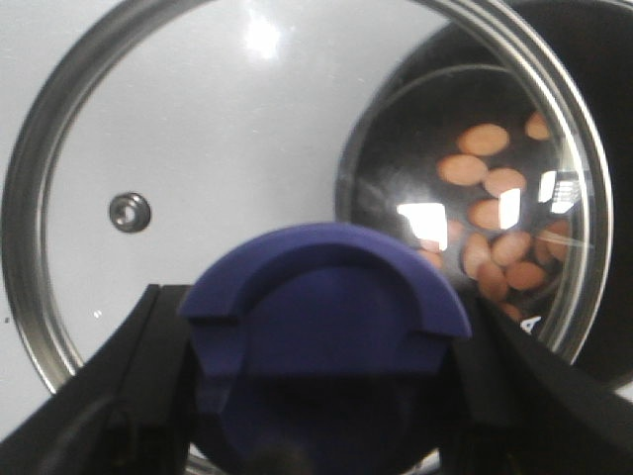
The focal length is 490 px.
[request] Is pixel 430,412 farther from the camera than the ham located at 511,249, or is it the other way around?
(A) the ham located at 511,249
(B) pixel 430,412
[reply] (A)
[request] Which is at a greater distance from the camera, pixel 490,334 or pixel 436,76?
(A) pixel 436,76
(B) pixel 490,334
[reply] (A)
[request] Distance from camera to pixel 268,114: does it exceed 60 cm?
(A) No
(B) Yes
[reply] (A)
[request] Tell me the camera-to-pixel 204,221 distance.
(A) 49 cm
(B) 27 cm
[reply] (B)
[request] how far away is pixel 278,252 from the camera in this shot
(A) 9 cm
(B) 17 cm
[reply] (A)
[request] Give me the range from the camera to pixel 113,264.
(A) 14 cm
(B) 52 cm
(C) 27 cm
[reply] (C)
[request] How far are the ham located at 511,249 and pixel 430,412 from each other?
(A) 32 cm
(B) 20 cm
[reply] (B)
